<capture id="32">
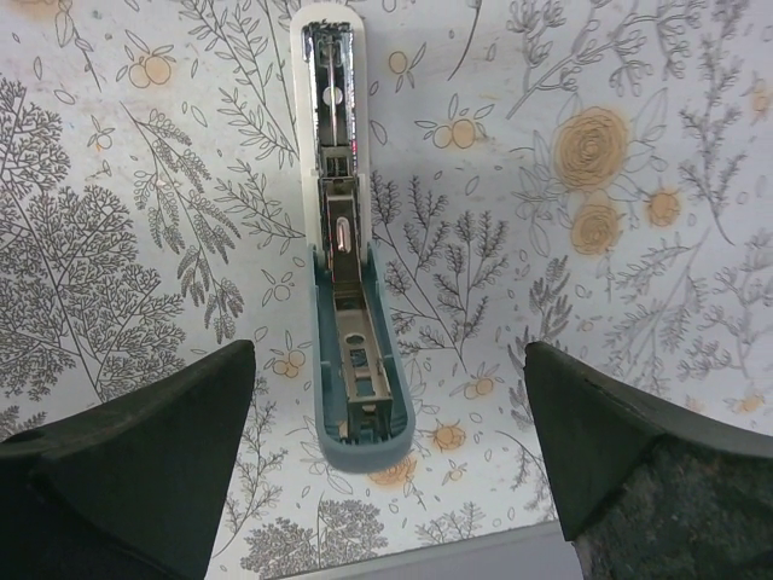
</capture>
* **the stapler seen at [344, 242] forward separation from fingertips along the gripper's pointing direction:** 55 mm.
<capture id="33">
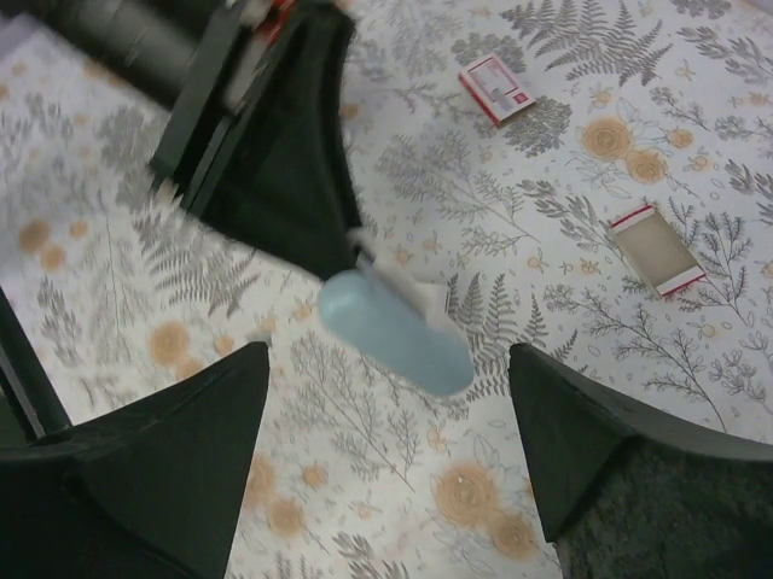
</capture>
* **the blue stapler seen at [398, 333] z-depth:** 220 mm.
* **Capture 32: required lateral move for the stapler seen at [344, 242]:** Left.
